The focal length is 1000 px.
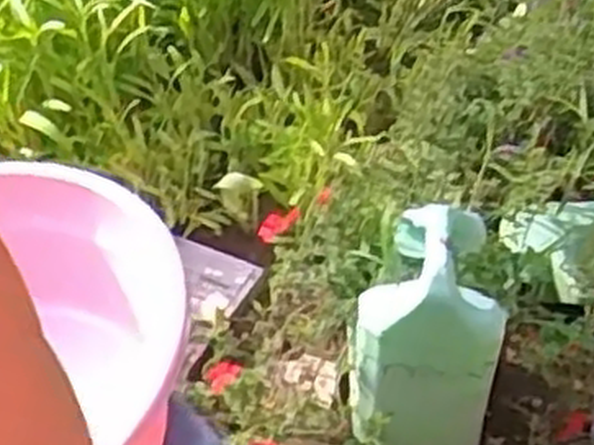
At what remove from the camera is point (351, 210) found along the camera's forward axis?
4.126 ft

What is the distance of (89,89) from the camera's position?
5.077ft

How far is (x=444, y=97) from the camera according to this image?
1.490 metres

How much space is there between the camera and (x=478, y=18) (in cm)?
159.7

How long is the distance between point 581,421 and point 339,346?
1.029 feet

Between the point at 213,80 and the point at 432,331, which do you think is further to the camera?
the point at 213,80

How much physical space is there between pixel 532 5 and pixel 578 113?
33.8cm

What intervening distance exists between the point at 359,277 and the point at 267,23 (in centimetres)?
73.2

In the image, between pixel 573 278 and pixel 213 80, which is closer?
pixel 573 278

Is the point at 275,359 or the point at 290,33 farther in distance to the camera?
the point at 290,33

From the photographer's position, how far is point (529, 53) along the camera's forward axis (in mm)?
1484

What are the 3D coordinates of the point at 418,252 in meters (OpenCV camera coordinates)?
(0.140, 0.035, 1.163)

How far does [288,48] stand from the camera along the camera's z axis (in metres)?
1.864

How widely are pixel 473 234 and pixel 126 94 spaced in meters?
0.698

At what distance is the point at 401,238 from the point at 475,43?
52.2cm

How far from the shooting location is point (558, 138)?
1392 millimetres

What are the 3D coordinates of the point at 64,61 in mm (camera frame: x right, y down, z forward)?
(-357, -248, 1533)

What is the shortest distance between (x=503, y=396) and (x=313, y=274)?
32.1 cm

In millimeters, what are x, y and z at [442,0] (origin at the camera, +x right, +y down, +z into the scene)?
(265, -403, 1825)

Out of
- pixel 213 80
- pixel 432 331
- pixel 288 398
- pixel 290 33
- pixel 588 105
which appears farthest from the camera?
pixel 290 33

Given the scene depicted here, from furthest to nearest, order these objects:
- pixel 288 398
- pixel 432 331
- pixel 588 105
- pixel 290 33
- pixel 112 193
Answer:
pixel 290 33 > pixel 588 105 > pixel 288 398 > pixel 432 331 > pixel 112 193

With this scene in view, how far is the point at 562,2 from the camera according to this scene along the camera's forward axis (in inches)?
63.58

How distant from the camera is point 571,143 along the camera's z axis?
138.4 centimetres
